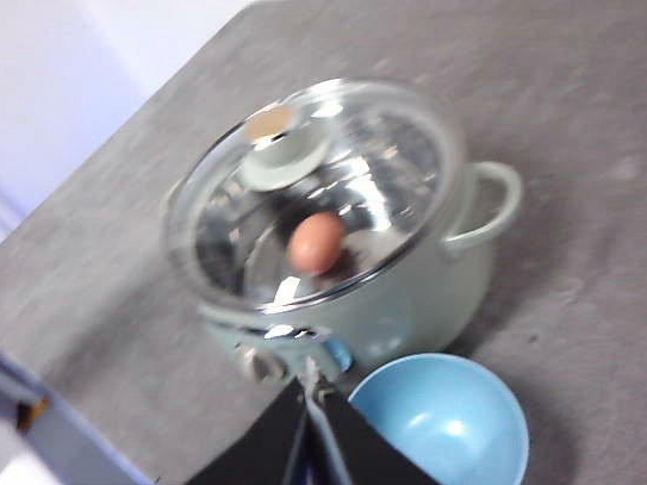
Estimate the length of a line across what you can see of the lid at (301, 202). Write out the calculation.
Actual span ~ 22.6 cm
Opposite edges: (185, 280), (442, 109)
Span in pixels = sqrt((442 - 185)**2 + (280 - 109)**2) = 309 px
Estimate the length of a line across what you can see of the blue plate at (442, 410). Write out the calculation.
Actual span ~ 11.0 cm
Opposite edges: (387, 363), (522, 475)
Span in pixels = sqrt((522 - 387)**2 + (475 - 363)**2) = 175 px
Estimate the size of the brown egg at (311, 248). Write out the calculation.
Actual span ~ 5.5 cm
Opposite edges: (294, 266), (340, 220)
Span in pixels = sqrt((340 - 294)**2 + (266 - 220)**2) = 65 px
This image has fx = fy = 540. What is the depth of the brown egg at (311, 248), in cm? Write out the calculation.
Depth = focal length * actual span / span in pixels = 540 * 5.5 / 65 = 45.7 cm
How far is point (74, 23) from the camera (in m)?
1.358
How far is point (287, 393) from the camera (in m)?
0.118
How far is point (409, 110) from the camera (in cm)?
40.6
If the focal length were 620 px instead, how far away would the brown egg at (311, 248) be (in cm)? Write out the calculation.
Depth = focal length * actual span / span in pixels = 620 * 5.5 / 65 = 52.5 cm
